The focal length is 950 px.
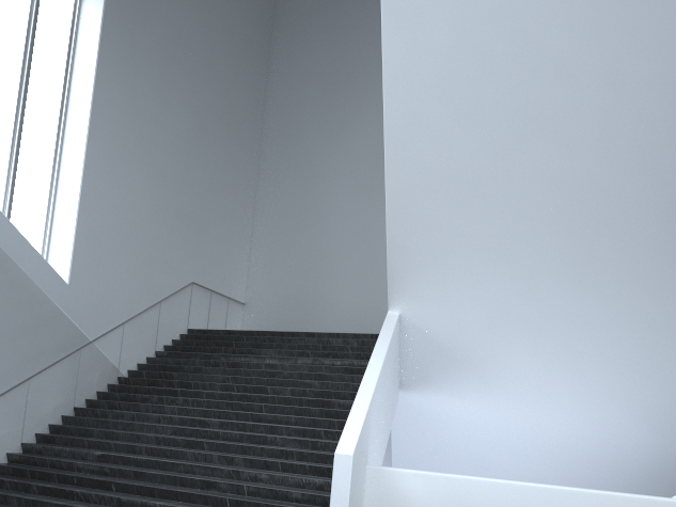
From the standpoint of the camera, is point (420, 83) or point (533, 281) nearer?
point (420, 83)

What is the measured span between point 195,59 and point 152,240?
4625 millimetres

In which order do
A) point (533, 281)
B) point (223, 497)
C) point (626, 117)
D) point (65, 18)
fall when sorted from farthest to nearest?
1. point (65, 18)
2. point (533, 281)
3. point (223, 497)
4. point (626, 117)

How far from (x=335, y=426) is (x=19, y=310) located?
18.5 feet

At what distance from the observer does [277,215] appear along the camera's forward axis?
25.5 meters

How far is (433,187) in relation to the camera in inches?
566

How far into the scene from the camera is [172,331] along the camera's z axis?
21324mm

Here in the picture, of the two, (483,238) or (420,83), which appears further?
(483,238)

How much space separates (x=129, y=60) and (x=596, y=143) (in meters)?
10.5

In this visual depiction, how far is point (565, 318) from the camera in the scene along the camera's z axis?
14.5 meters

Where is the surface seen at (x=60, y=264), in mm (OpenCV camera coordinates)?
(-5052, 202, 17340)

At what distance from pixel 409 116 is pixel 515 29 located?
241 centimetres

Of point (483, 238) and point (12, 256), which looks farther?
point (12, 256)

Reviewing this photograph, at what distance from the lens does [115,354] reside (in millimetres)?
18911

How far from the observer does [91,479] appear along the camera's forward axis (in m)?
13.9

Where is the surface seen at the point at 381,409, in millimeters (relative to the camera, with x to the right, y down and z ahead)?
(681, 2421, 14574)

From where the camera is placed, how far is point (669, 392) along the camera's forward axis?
1421cm

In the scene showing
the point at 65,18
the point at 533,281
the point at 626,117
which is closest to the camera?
the point at 626,117

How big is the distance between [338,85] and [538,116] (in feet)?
44.1

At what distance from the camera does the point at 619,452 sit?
623 inches

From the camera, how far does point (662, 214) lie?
1220cm

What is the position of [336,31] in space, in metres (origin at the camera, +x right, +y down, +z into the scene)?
(-0.02, -5.90, 25.71)

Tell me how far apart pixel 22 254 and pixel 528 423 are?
922cm
